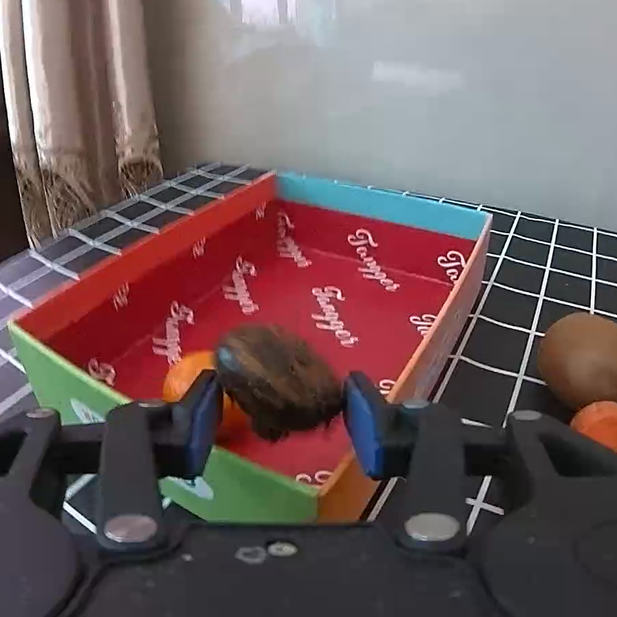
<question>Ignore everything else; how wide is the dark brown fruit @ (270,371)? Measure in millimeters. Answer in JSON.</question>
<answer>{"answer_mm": 24}</answer>
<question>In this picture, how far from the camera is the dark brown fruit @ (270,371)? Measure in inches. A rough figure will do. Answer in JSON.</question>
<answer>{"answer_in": 5}</answer>
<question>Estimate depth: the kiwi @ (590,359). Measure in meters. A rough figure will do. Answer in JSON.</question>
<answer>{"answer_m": 0.21}</answer>
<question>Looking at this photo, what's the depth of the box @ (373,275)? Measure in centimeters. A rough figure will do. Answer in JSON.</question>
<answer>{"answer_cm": 35}</answer>
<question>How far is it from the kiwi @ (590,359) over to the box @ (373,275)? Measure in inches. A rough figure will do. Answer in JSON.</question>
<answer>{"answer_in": 7}</answer>
